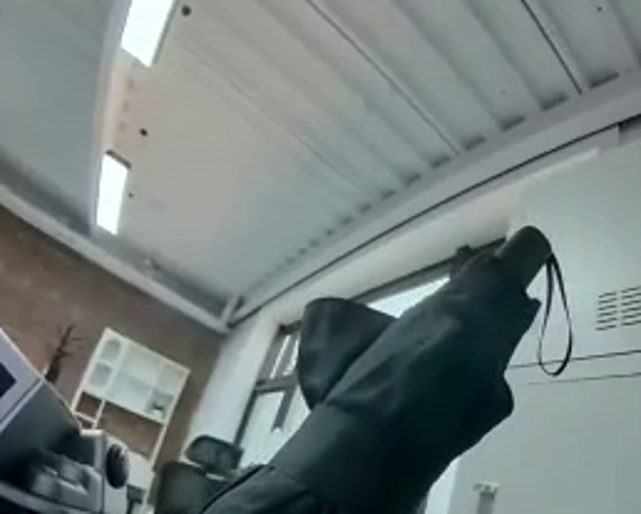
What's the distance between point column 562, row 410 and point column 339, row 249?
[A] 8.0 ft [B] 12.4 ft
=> [A]
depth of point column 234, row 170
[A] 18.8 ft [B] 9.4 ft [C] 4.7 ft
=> [B]
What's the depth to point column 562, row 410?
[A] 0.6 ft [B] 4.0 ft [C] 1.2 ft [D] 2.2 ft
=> [C]
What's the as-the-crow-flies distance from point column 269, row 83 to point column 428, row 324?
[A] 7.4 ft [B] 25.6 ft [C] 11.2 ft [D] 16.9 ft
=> [A]
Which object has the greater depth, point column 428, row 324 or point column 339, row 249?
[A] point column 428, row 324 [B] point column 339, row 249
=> [B]
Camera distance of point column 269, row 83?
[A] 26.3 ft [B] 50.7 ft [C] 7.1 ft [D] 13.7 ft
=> [C]
